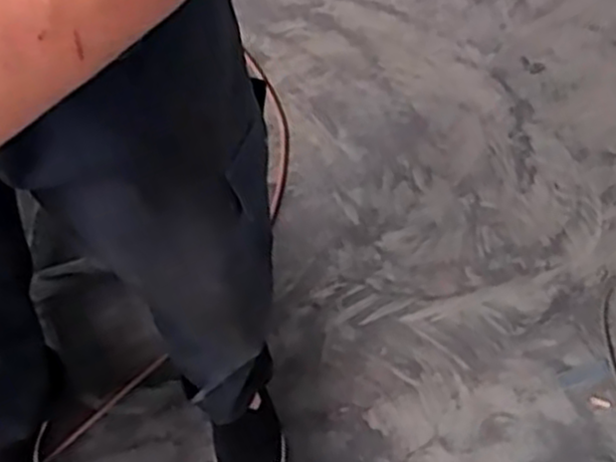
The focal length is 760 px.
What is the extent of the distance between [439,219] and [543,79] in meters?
0.413

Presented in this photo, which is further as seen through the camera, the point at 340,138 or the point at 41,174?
the point at 340,138

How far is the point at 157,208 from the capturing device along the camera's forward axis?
0.650 meters

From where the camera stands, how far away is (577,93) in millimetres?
1561

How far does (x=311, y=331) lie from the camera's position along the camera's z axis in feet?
4.394

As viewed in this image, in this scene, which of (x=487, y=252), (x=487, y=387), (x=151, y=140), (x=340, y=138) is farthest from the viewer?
(x=340, y=138)

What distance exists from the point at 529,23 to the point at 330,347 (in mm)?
870

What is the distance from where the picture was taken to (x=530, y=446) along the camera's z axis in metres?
1.199

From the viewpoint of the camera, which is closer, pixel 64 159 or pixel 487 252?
pixel 64 159

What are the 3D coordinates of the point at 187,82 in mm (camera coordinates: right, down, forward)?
(-87, -110, 597)

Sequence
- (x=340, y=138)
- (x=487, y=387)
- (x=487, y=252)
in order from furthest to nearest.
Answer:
(x=340, y=138) → (x=487, y=252) → (x=487, y=387)

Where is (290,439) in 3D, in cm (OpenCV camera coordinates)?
(-2.7, 34.1, 123.8)

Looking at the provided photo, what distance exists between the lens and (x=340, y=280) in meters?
1.385

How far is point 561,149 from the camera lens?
148.8cm

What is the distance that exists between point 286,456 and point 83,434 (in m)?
0.330

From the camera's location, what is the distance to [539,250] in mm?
1394

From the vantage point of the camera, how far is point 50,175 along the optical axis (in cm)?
64.8

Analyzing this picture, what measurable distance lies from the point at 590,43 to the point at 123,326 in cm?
111.2

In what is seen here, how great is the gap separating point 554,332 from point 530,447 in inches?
8.40

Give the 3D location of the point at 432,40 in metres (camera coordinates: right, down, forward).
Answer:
(0.274, -0.413, 1.655)

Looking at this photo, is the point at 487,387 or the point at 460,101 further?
the point at 460,101

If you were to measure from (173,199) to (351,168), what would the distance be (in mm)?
896

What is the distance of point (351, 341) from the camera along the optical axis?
4.361 ft
